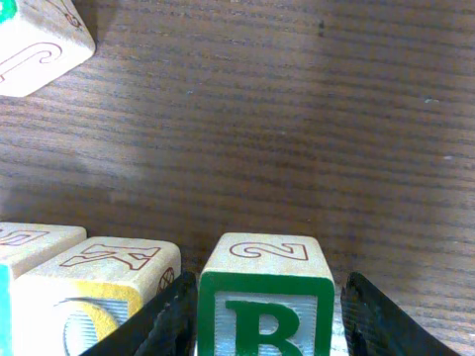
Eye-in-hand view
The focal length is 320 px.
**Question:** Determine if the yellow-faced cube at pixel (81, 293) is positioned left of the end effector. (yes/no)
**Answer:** yes

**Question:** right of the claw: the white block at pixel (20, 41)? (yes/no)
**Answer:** no

